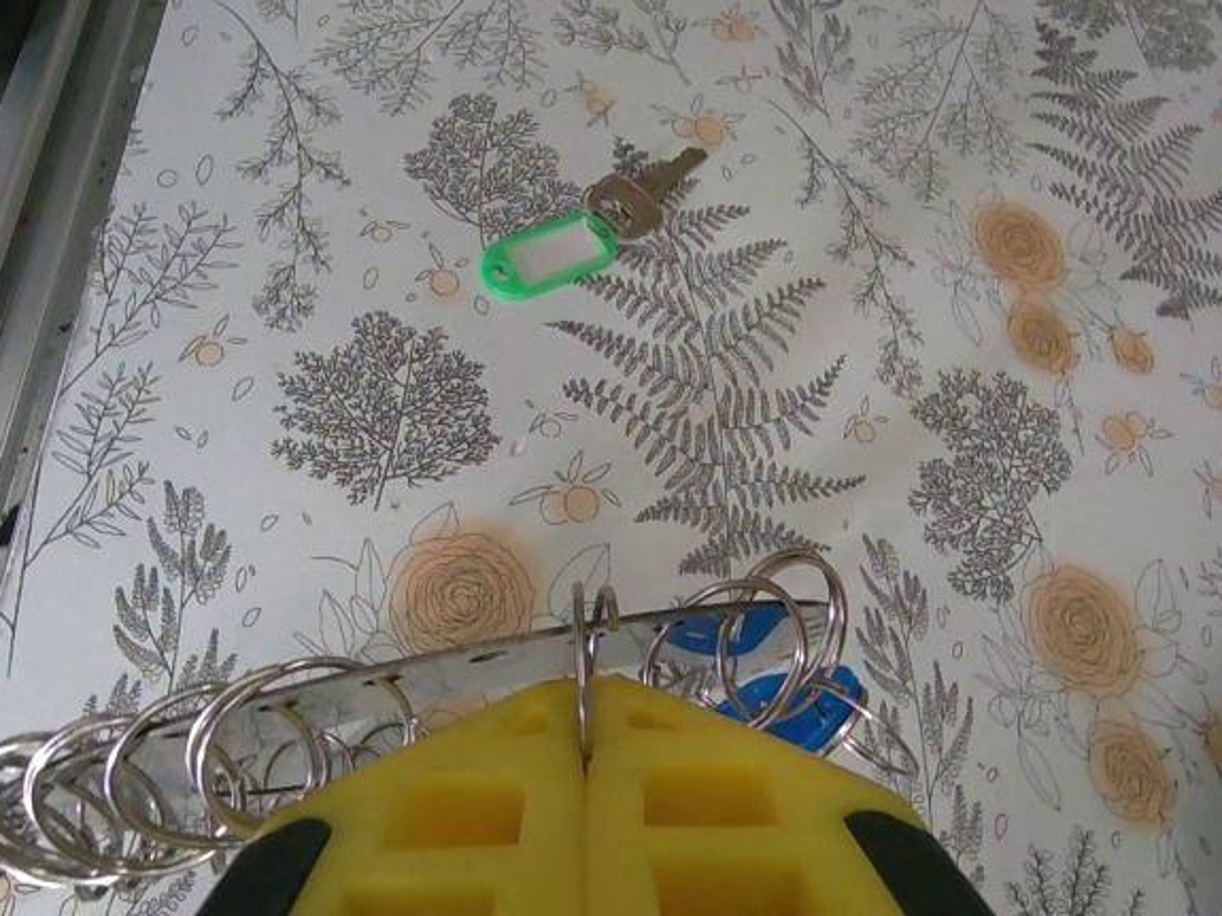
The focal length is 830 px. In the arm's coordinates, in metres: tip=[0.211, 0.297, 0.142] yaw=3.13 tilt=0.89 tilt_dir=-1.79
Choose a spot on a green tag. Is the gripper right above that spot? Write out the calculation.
Green tag: pixel (555, 251)
Where the gripper would land: (456, 756)
Error right in the image ~ 0.026 m
Error up in the image ~ 0.152 m
Image right, in the arm's axes = (cos(yaw), sin(yaw)) = (cos(3.13), sin(3.13)) = (-1.000, 0.012)
Image up, in the arm's axes = (-sin(yaw), cos(yaw)) = (-0.012, -1.000)
Move = error right * image right + error up * image up = 0.026 * (-1.000, 0.012) + 0.152 * (-0.012, -1.000) = (-0.028, -0.152) m
Target = tip + move = (0.211, 0.297) + (-0.028, -0.152) = (0.183, 0.145) m
Distance to move = sqrt((-0.028)**2 + (-0.152)**2) = 0.155 m
Lined up (within 0.02 m)? 0.155 >= 0.02, so no
